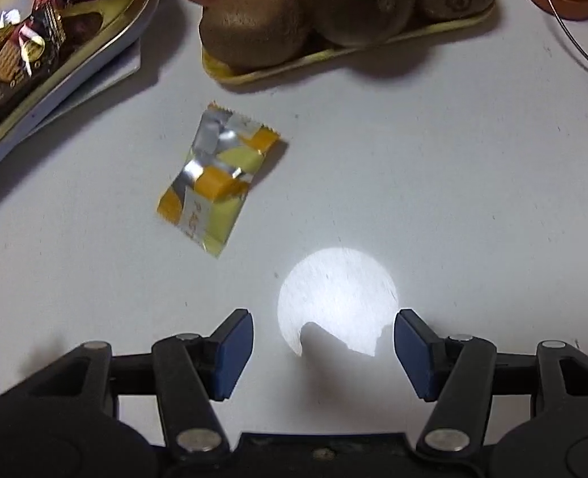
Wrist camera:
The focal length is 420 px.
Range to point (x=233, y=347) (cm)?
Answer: ~11.4 centimetres
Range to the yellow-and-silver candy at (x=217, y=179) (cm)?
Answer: ~22.4 centimetres
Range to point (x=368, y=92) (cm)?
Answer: ~22.7 centimetres
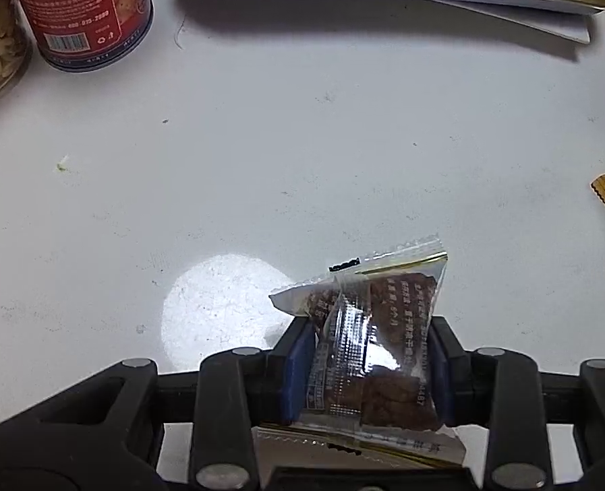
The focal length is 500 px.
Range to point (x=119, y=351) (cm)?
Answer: ~21.7 centimetres
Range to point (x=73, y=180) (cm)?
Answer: ~23.9 centimetres
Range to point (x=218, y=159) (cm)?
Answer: ~25.0 centimetres
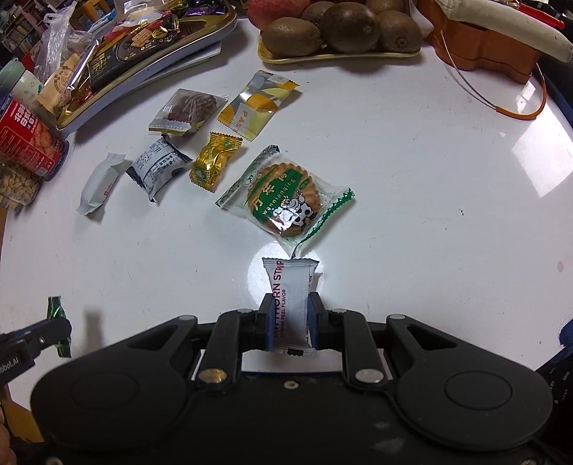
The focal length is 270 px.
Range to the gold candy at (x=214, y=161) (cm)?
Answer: ~21.1 centimetres
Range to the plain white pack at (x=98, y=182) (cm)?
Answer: ~22.7 centimetres
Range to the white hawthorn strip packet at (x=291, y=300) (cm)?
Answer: ~14.4 centimetres
